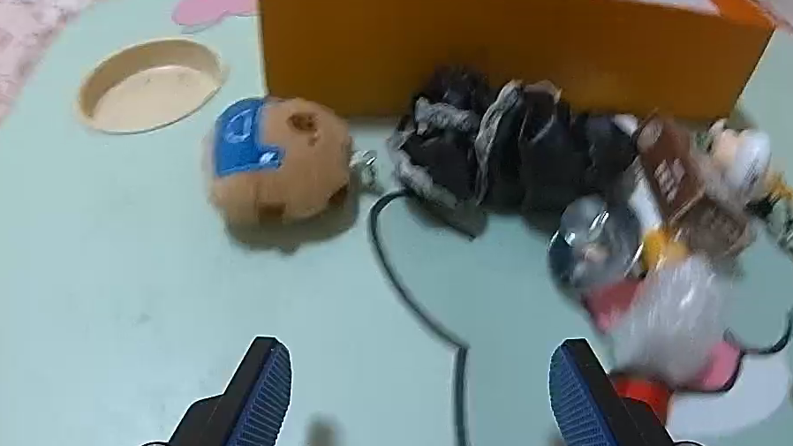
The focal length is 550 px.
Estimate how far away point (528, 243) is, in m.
0.195
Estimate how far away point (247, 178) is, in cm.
16.8
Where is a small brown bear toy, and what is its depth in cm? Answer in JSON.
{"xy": [275, 156], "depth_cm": 17.1}
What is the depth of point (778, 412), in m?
0.154
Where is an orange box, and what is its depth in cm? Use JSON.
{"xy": [588, 1], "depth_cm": 19.3}
